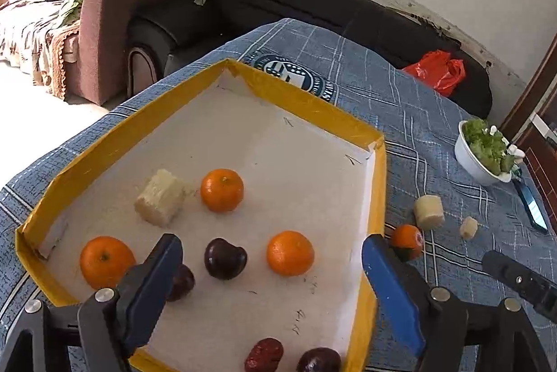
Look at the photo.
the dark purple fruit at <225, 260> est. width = 2.8 cm
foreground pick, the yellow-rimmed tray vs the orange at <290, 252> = the orange
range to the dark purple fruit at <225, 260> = 17.2 cm
